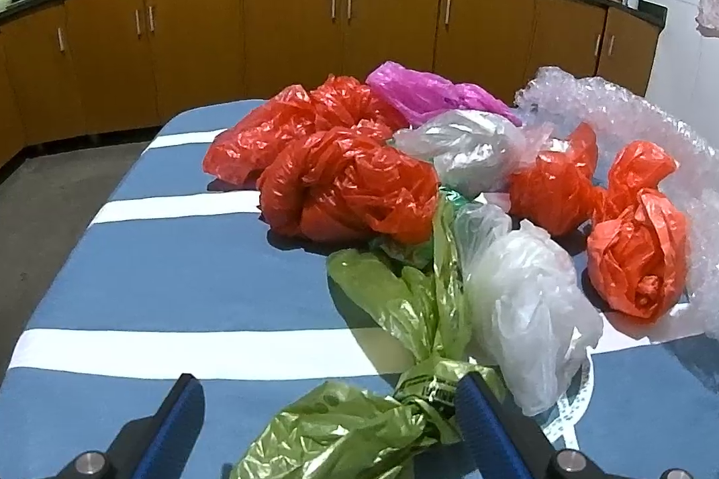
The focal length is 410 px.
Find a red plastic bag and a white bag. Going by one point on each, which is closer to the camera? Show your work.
Red plastic bag: at (336, 184), depth: about 21.2 cm
White bag: at (537, 327), depth: about 13.2 cm
Compare the depths: 13.2 < 21.2
Closer: white bag
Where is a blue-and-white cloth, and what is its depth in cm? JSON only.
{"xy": [175, 282], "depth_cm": 21.3}
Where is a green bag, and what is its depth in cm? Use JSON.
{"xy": [336, 454], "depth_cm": 10.6}
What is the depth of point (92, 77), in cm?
135.6
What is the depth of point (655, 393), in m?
0.157
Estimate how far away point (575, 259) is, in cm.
23.7
